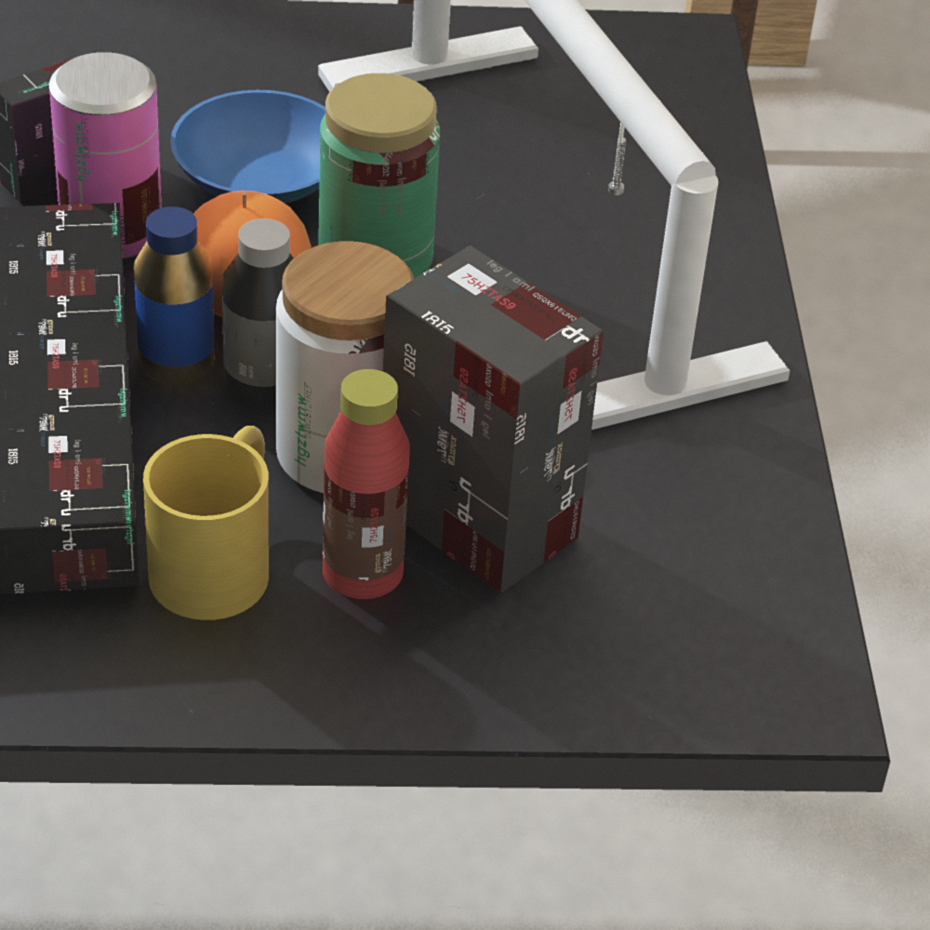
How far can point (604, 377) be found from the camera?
147.8cm

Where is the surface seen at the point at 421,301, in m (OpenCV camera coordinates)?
(-0.023, -0.088, 1.273)

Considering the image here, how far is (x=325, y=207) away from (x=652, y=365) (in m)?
0.234

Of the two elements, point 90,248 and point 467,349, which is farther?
point 90,248

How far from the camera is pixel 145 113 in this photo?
147.0cm

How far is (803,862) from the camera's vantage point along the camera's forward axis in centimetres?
200.2

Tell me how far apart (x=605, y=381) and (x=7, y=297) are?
367 millimetres

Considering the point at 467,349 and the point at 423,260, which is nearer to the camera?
the point at 467,349

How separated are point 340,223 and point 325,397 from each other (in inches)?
7.88

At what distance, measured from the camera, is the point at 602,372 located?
1.481m

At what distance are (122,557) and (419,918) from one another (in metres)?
0.725

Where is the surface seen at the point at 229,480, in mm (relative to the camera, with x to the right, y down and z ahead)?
(-132, 9, 1323)

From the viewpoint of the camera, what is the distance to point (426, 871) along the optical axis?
77.70 inches

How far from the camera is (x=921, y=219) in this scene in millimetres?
2678

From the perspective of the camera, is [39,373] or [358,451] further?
[39,373]

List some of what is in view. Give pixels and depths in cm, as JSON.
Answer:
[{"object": "bowl", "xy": [252, 144], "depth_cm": 162.9}]

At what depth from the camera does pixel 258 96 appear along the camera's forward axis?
1630 millimetres

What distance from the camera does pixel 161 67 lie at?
1700 millimetres
